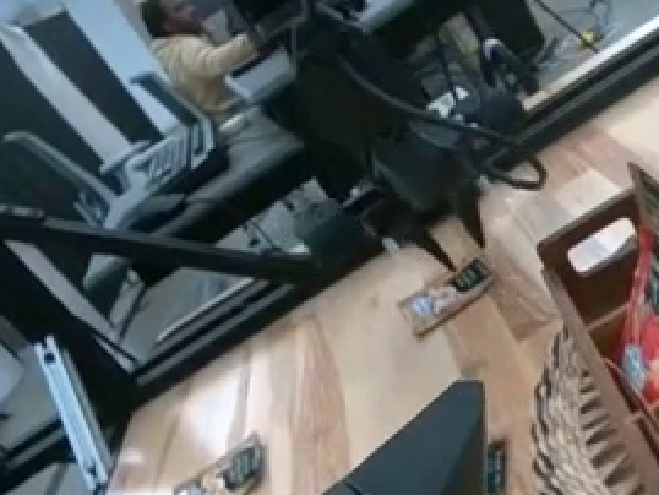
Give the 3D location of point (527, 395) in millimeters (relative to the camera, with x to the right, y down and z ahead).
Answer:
(116, 87, 453)

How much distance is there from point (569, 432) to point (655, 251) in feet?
0.38

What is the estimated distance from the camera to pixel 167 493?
0.64 meters

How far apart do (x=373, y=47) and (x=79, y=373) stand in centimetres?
49.1

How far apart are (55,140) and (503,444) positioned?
365.7 cm

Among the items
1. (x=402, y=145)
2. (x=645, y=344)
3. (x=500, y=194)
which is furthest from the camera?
(x=500, y=194)

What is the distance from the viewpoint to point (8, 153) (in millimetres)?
3555

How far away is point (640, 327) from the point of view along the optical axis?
0.34 metres

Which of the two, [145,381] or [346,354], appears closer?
[346,354]

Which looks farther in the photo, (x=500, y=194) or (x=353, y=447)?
(x=500, y=194)

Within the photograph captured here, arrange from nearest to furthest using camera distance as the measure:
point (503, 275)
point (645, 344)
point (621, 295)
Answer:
1. point (645, 344)
2. point (621, 295)
3. point (503, 275)

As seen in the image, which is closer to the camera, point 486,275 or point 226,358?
point 486,275

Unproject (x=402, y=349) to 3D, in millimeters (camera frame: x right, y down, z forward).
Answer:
(57, 76, 596)

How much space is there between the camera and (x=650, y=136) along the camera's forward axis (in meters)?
0.64

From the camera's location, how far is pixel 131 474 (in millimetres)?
713

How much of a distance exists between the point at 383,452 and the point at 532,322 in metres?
0.45

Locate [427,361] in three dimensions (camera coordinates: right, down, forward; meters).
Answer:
(0.071, 0.081, 0.561)

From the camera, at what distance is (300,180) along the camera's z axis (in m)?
1.17

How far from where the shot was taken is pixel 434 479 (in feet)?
0.24

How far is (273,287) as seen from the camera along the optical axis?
830 mm

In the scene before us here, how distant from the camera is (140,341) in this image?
0.95 meters

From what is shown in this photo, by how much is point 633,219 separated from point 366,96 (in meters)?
0.17

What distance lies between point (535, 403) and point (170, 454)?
0.37 meters
